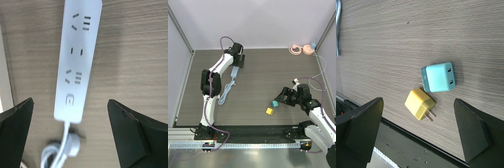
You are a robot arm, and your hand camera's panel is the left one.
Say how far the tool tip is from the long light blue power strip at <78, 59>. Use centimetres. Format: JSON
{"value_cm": 6.3}

